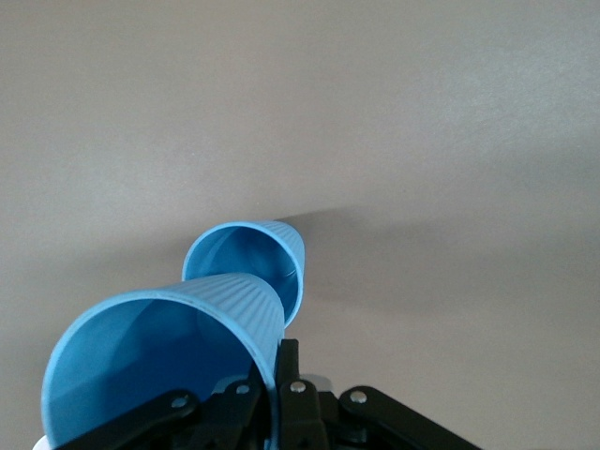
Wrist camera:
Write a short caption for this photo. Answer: A black gripper holds a blue cup close to another blue cup against a plain greyish surface.
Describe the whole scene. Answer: A black gripper with visible screws reaches in from the bottom of the view and grips the wall of a blue ribbed cup. A second blue cup is just beyond it, casting a soft shadow to the right. The rest of the view is a plain, greyish-beige surface.
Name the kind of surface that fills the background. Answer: A plain, smooth greyish-beige surface
Find the distance between the point at (261, 337) and the camera. (Unit: inches) Reply in plain English. Answer: The point at (261, 337) lies at roughly 5.4 inches from the camera.
How far does the camera sit from the point at pixel (248, 262) in inches? Reply in plain English. Answer: In this image, the depth of the point at pixel (248, 262) is roughly 12.6 inches.
